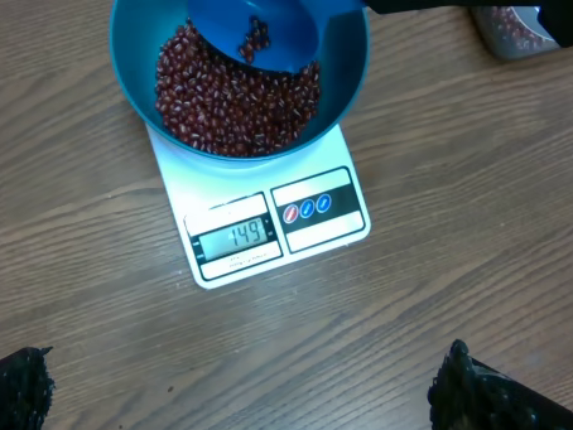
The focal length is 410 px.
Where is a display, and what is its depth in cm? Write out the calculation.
Pixel: (241, 235)
Endpoints: (202, 249), (264, 228)
Size in the image = √((264 - 202)² + (249 - 228)²) = 65 px
Physical size ≈ 5.3 cm
Distance from the camera = focal length × physical size / size in the image = 410 × 5.3 / 65 = 33.4 cm
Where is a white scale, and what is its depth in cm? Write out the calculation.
Pixel: (269, 212)
Endpoints: (173, 209), (350, 155)
Size in the image = √((350 - 173)² + (209 - 155)²) = 185 px
Physical size ≈ 15.3 cm
Distance from the camera = focal length × physical size / size in the image = 410 × 15.3 / 185 = 33.9 cm
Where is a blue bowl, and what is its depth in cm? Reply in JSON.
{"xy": [145, 19], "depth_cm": 29.1}
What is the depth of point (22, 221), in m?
0.342
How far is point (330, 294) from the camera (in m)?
0.351
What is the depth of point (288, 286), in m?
0.349
